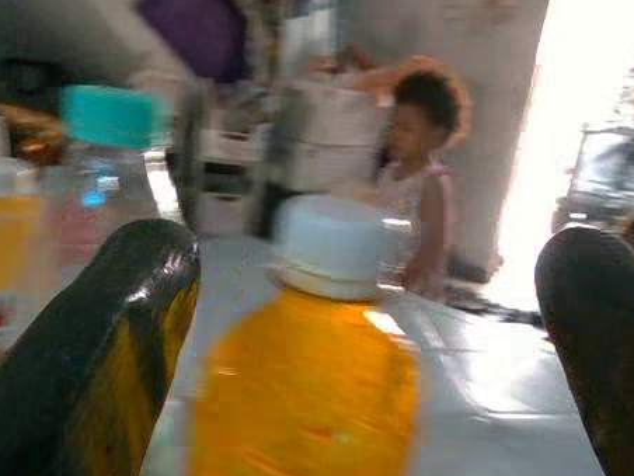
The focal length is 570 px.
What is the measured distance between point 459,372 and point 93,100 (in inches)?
16.63

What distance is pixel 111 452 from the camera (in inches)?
2.65

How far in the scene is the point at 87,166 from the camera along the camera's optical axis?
0.593 feet

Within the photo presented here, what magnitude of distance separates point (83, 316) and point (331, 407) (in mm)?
74

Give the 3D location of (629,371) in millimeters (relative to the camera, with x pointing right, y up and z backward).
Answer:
(41, -18, -75)

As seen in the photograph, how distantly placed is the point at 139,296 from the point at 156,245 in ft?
0.05

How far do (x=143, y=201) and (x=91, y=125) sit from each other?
2.8 cm

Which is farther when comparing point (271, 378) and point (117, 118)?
point (117, 118)

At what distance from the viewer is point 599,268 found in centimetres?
8.5

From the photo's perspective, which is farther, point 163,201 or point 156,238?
point 163,201

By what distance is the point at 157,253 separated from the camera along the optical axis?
0.09 meters

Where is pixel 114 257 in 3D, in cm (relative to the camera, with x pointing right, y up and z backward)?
(-2.9, -0.3, -8.2)

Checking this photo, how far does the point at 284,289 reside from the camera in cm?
14.1

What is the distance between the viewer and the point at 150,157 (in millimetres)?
189

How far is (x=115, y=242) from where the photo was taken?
0.09m

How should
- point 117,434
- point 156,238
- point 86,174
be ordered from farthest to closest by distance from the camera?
point 86,174
point 156,238
point 117,434

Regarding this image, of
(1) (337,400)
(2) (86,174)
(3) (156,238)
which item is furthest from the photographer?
(2) (86,174)

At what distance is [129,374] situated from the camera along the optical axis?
0.07 meters

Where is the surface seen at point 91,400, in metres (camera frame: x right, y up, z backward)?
(-0.024, -0.017, -0.061)

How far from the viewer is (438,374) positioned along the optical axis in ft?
1.65

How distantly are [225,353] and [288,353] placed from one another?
2.0 cm

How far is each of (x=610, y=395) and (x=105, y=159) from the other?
0.16 metres

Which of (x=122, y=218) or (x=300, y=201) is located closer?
(x=300, y=201)
